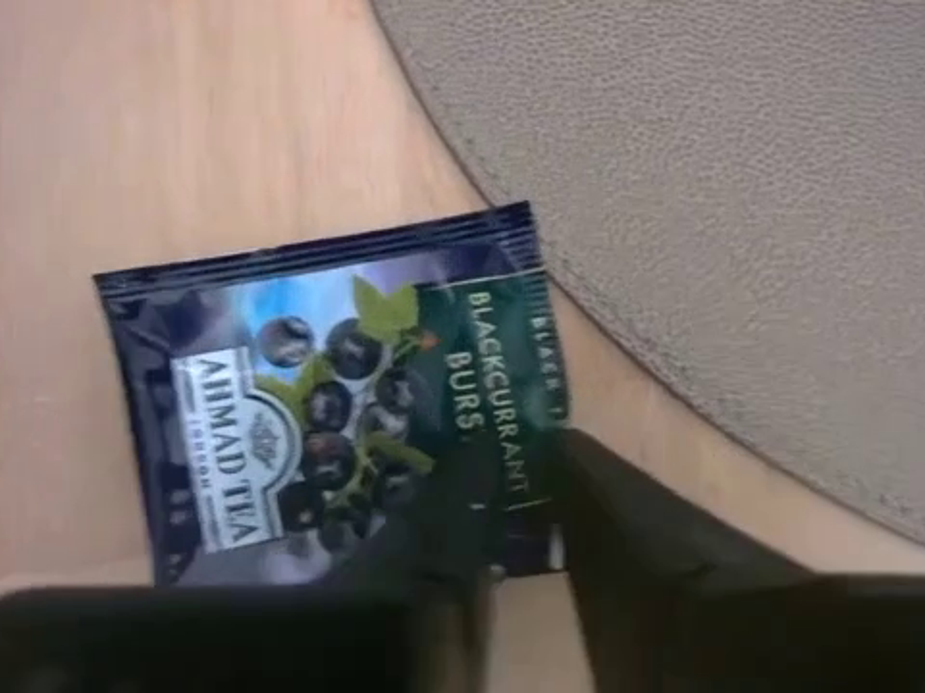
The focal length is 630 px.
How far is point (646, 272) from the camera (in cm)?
10.2
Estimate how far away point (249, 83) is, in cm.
10.3
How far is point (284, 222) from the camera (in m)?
0.101
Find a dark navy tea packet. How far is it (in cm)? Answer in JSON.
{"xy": [326, 355], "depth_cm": 9.6}
